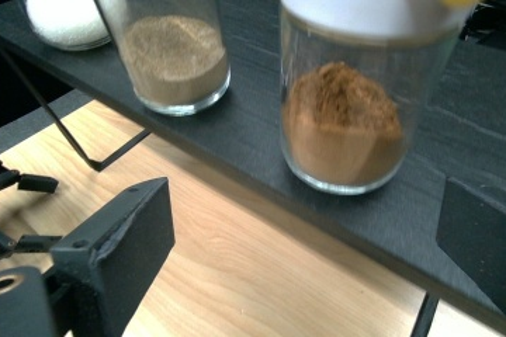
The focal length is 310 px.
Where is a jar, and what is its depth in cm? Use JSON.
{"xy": [367, 48], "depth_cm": 9.5}
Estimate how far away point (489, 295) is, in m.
0.076
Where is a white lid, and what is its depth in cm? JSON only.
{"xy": [370, 18], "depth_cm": 8.9}
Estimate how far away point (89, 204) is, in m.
0.403
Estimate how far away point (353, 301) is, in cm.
31.8
